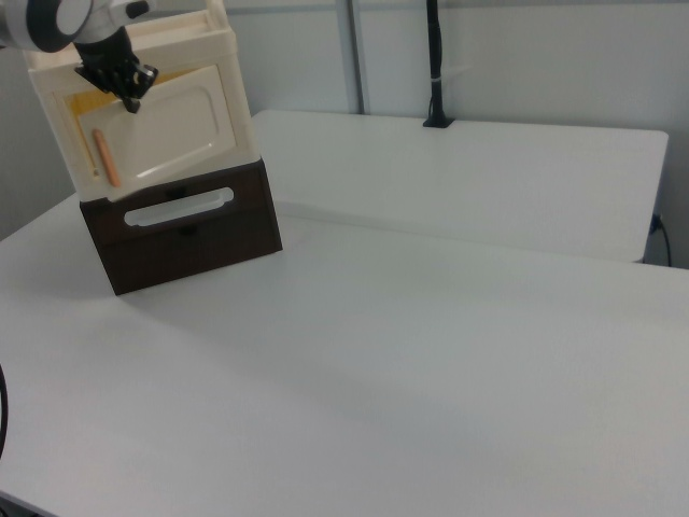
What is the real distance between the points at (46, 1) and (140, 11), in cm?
17.4
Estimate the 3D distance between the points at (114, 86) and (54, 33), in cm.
24.1
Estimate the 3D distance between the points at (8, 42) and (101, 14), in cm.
13.3
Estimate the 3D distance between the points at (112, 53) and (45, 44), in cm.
15.8
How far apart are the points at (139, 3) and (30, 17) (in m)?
0.18
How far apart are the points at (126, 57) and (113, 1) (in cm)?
9.2
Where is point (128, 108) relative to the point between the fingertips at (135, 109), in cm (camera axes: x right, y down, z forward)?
-0.5, 0.2, -1.8
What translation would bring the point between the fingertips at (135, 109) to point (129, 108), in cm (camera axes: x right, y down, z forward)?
-0.3, 0.3, -1.9
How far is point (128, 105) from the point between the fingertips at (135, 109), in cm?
2.6
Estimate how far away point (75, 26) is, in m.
0.78
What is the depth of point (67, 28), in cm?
76.9
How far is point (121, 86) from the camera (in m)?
0.99
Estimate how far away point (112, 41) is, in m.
0.90
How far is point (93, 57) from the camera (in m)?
0.91
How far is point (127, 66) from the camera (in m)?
0.95
